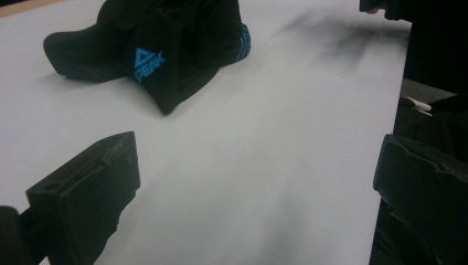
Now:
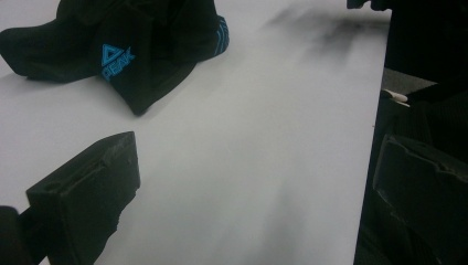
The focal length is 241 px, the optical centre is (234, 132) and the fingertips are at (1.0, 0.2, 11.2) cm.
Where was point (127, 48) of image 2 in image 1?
[158, 51]
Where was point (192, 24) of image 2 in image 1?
[218, 31]
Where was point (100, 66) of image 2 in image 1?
[133, 68]
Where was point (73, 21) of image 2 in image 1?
[111, 26]
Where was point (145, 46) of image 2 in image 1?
[174, 51]
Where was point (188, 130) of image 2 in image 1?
[210, 130]
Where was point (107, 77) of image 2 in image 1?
[139, 78]
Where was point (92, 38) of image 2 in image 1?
[126, 42]
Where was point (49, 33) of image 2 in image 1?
[89, 37]
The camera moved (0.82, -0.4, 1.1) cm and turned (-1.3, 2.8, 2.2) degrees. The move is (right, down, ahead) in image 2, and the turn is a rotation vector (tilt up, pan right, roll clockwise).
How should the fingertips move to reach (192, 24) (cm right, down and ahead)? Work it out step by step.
Same point in image 1: (218, 31)
Lens distortion: small
With the camera's turn undone = (218, 31) rotated by (1.3, -2.8, -2.2) degrees = (202, 25)
Disparity in x = 202 − 192 = 10 px
Pixels from centre = 202 − 234 = -32 px
Depth = (focal length × move right − pixels from centre × move ahead) ÷ disparity = (241 × 0.82 − (-32) × 1.1) ÷ 10 = (197.62 − (-35.2)) ÷ 10 = 232.82 ÷ 10 = 23.3 cm
Right of the camera = (x − centre x) × depth ÷ focal length = (192 − 234) × 23.3 ÷ 241 = -4.1 cm
Down from the camera = (y − centre y) × depth ÷ focal length = (24 − 132) × 23.3 ÷ 241 = -10.4 cm
Offset = (right, down, depth) − fingertips = (-4.1, -10.4, 23.3) − (1.0, 0.2, 11.2) = (-5.1, -10.6, 12.1) cm
Is that point where the fingertips would close? no
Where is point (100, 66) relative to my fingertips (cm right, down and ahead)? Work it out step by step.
Same point in image 1: (133, 68)
Lens distortion: small
With the camera's turn undone = (133, 68) rotated by (1.3, -2.8, -2.2) degrees = (116, 65)
Disparity in x = 116 − 100 = 16 px
Pixels from centre = 116 − 234 = -118 px
Depth = (focal length × move right − pixels from centre × move ahead) ÷ disparity = (241 × 0.82 − (-118) × 1.1) ÷ 16 = (197.62 − (-129.8)) ÷ 16 = 327.42 ÷ 16 = 20.5 cm
Right of the camera = (x − centre x) × depth ÷ focal length = (100 − 234) × 20.5 ÷ 241 = -11.4 cm
Down from the camera = (y − centre y) × depth ÷ focal length = (66 − 132) × 20.5 ÷ 241 = -5.6 cm
Offset = (right, down, depth) − fingertips = (-11.4, -5.6, 20.5) − (1.0, 0.2, 11.2) = (-12.4, -5.8, 9.3) cm
Is that point where the fingertips would close? no
